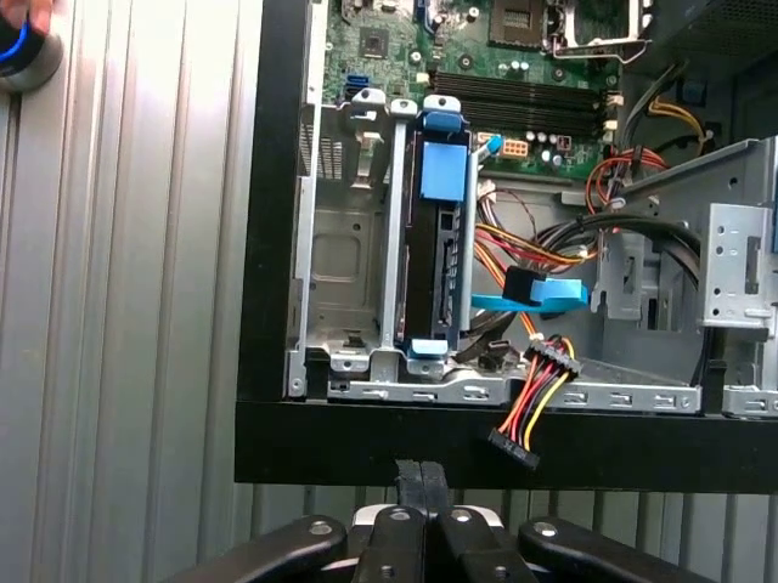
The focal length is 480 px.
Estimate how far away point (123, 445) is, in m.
0.37
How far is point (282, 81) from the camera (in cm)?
20.1
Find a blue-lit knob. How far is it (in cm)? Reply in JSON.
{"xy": [30, 55], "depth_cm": 33.8}
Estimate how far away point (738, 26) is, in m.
0.32
